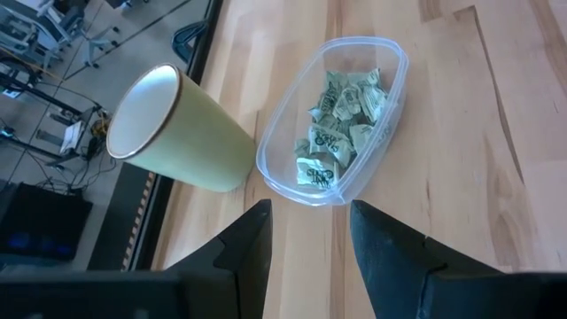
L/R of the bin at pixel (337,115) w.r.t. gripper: right
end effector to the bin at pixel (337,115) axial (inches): 5.8
